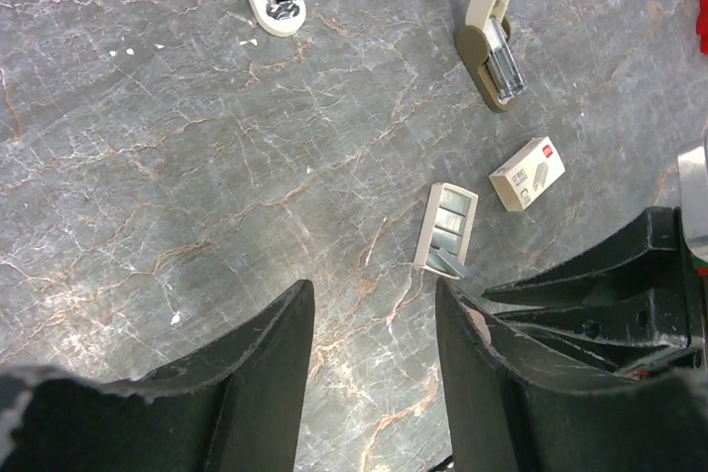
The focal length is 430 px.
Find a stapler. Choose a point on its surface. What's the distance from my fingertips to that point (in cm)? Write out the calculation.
Where the fingertips would meet: pixel (372, 289), depth ≈ 14.9 cm
Stapler: pixel (484, 51), depth ≈ 27.9 cm
Ahead = object depth - fingertip depth = 27.9 - 14.9 = 13.0 cm
Right of the fingertips ≈ 7.1 cm
Down from the fingertips ≈ -13.9 cm
Straight-line distance = sqrt(ahead^2 + right^2 + down^2) = sqrt(13.0^2 + 7.1^2 + (-13.9)^2) = 20.3 cm
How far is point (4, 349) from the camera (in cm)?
18.3
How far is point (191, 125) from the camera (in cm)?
21.7
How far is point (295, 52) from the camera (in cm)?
24.1
